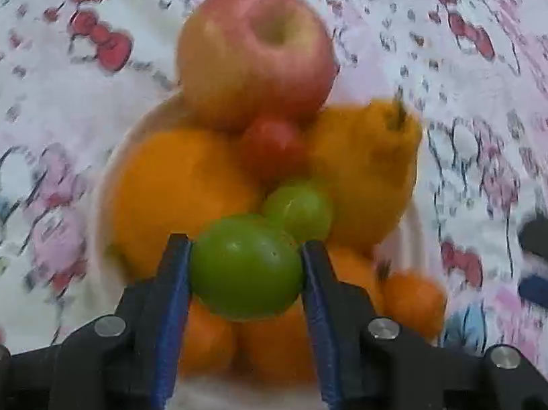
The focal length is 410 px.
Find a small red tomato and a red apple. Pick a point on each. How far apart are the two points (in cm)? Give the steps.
Small red tomato: at (274, 146), depth ~ 17.2 cm
Red apple: at (255, 52), depth ~ 18.0 cm
Gap across the image ~ 4.2 cm
Depth gap = 18.0 - 17.2 = 0.8 cm
Distance = sqrt(gap across the image**2 + depth gap**2) = sqrt(4.2**2 + 0.8**2) = 4.3 cm
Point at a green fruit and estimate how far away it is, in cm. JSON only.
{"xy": [243, 264], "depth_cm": 10.7}
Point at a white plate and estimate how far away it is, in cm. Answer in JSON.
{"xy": [217, 396], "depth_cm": 17.6}
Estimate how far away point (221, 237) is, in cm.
11.3
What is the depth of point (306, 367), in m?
0.161
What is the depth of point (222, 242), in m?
0.111
